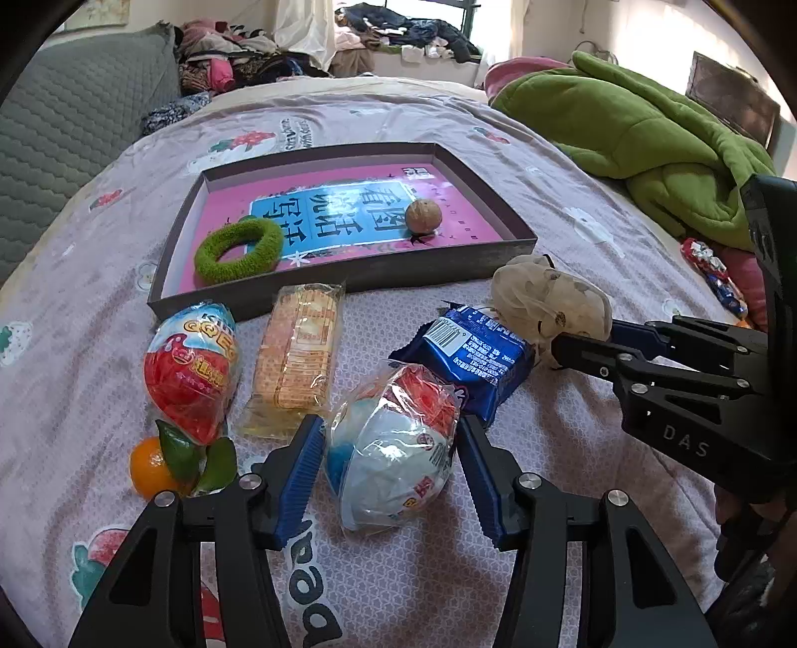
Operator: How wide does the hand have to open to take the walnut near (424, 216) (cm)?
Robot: 3.1 cm wide.
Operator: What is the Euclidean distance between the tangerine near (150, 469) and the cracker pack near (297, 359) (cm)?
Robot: Roughly 9.7 cm.
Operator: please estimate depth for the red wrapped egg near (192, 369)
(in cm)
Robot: Depth: 11.9 cm.
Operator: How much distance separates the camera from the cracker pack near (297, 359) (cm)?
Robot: Close to 14.7 cm.
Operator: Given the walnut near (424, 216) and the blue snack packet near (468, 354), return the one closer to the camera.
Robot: The closer one is the blue snack packet.
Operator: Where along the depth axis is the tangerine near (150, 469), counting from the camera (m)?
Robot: 0.103 m from the camera.
